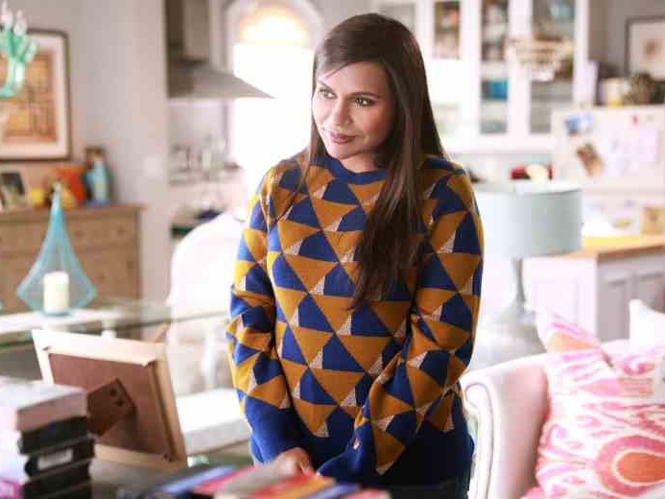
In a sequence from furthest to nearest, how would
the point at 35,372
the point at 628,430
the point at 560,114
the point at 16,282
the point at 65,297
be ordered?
the point at 560,114, the point at 16,282, the point at 35,372, the point at 65,297, the point at 628,430

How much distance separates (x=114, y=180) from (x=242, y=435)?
11.5 feet

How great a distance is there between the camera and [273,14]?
7.82m

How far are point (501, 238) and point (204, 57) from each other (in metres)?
4.49

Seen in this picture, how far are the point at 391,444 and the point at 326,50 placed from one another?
576 millimetres

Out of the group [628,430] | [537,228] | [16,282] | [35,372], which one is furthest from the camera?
[16,282]

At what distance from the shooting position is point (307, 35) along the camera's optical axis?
805 cm

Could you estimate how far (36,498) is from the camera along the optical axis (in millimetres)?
1395

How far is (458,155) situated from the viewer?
8.38 meters

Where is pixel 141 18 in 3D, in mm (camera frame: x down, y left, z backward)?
(-1318, 1091, -6561)

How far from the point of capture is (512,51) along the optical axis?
7.55 meters

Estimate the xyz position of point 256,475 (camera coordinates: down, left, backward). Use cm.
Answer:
(23, 8, -118)

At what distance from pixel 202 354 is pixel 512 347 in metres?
1.67

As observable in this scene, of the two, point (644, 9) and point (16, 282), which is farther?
point (644, 9)

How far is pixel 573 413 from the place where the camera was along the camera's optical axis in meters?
2.51

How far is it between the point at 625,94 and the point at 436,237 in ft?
20.0

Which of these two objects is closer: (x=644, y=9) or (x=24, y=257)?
(x=24, y=257)

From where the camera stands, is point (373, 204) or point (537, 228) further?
point (537, 228)

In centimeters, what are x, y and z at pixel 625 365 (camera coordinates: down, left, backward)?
(26, -65, -255)

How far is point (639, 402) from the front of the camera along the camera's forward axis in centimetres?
244

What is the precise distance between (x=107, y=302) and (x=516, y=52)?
4168 millimetres

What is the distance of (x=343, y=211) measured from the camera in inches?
65.6

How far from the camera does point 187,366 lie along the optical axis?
14.2 feet
